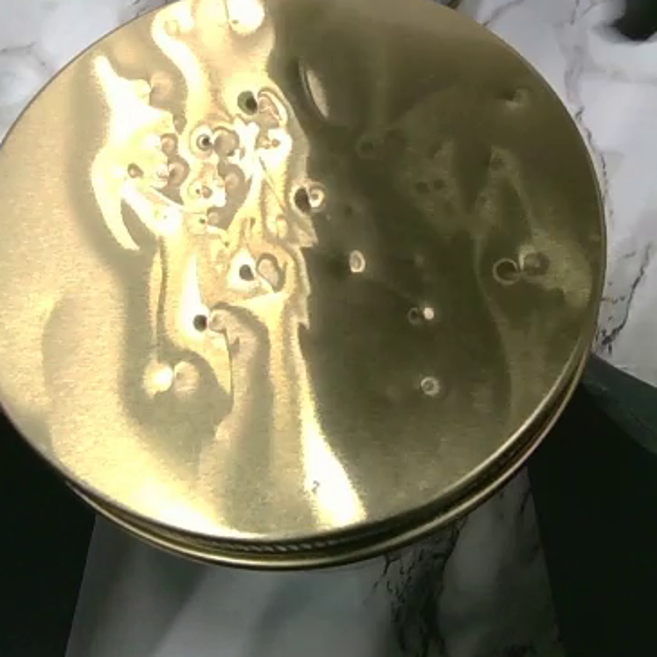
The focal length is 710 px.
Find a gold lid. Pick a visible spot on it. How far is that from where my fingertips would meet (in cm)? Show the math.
Where the fingertips would meet: at (321, 333), depth ≈ 14.9 cm
Gold lid: at (285, 240), depth ≈ 8.9 cm
Forward = object depth - fingertip depth = 8.9 - 14.9 = -6.0 cm
Right of the fingertips ≈ -0.2 cm
Down from the fingertips ≈ -1.9 cm
Total distance = √(forward² + right² + down²) = √((-6.0)² + (-0.2)² + (-1.9)²) = 6.3 cm
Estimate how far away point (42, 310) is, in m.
0.09
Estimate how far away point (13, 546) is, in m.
0.10
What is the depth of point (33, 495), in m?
0.10
